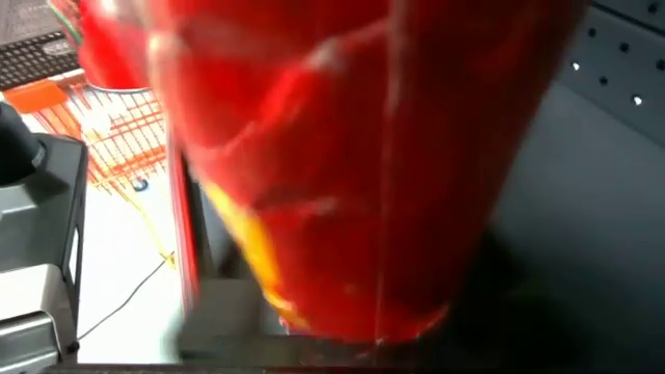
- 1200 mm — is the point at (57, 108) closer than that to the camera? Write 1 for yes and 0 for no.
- 1
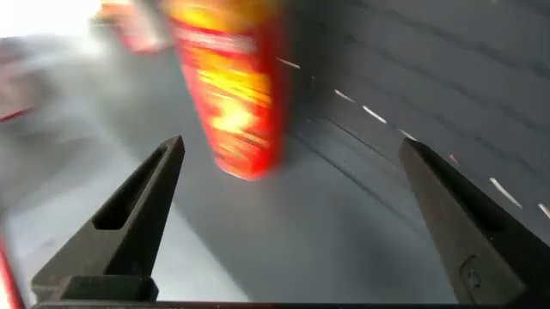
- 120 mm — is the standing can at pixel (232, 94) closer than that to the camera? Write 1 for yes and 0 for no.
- 0
